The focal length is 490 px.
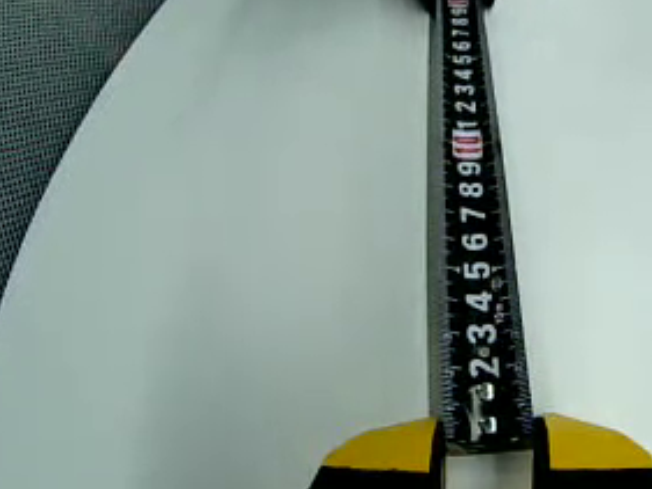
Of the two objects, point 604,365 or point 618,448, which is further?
point 604,365

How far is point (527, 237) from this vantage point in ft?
0.504

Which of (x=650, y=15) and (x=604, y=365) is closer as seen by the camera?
(x=604, y=365)

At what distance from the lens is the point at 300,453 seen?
14.0cm

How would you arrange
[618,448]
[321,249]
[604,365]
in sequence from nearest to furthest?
[618,448]
[604,365]
[321,249]

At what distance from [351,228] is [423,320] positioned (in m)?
0.043

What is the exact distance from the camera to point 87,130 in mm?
249

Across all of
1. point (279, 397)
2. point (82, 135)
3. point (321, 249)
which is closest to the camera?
point (279, 397)

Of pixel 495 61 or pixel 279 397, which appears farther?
pixel 495 61

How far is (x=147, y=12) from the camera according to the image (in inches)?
13.41

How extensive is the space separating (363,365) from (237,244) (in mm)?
66

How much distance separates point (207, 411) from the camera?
15.4 centimetres

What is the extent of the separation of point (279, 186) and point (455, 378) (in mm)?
103

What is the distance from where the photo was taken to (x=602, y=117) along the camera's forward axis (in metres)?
0.169

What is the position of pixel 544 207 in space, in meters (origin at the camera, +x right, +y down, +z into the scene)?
(0.075, -0.012, 0.157)

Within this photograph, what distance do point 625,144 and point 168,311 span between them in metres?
0.186

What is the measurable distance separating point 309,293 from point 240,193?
0.055m

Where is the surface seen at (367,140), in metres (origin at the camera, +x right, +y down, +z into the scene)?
(0.016, -0.041, 0.193)

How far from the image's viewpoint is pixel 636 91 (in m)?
0.172

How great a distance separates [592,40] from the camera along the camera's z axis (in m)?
0.193

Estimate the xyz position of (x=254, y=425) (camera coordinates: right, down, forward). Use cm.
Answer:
(-2.6, 5.6, 14.8)

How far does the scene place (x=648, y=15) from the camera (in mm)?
194

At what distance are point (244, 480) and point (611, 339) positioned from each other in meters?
0.121
